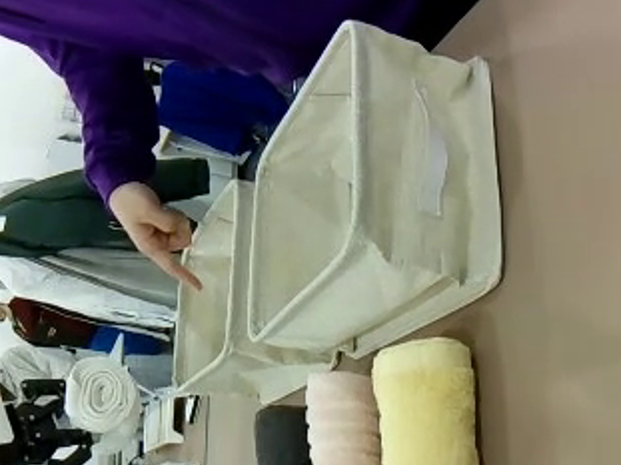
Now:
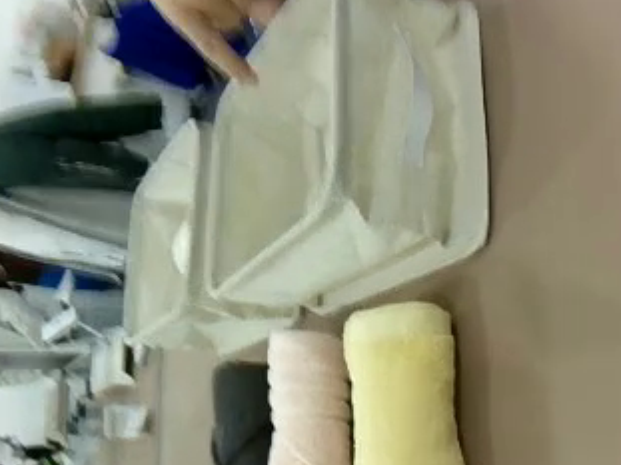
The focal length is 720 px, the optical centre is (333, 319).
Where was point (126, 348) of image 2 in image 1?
[177, 402]
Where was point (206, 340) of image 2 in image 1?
[251, 387]
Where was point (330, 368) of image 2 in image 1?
[362, 404]
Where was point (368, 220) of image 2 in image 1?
[390, 262]
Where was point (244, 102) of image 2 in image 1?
[281, 162]
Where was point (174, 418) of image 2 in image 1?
out of view
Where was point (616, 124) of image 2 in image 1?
[611, 163]
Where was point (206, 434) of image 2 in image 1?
out of view
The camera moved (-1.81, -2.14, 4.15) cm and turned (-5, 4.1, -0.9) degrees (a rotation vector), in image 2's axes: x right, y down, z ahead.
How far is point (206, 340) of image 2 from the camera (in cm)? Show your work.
Same point in image 1: (251, 387)
Lens distortion: small
With the camera's turn undone = (251, 387) rotated by (5, -4.1, 0.9) degrees = (198, 323)
Parallax in y = 323 - 340 = -17 px
Pixels from centre = 323 - 319 = 4 px
Depth = (focal length * move down - pixels from centre * move ahead) / parallax = (720 * (-2.14) - 4 * 4.15) / (-17) = (-1540.8 - 16.6) / (-17) = -1557.4 / (-17) = 91.6 cm
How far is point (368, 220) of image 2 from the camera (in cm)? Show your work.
Same point in image 1: (390, 262)
Lens distortion: small
With the camera's turn undone = (390, 262) rotated by (5, -4.1, 0.9) degrees = (340, 199)
Parallax in x = 340 - 368 = -28 px
Pixels from centre = 340 - 333 = 7 px
Depth = (focal length * move right - pixels from centre * move ahead) / parallax = (720 * (-1.81) - 7 * 4.15) / (-28) = (-1303.2 - 29.05) / (-28) = -1332.25 / (-28) = 47.6 cm
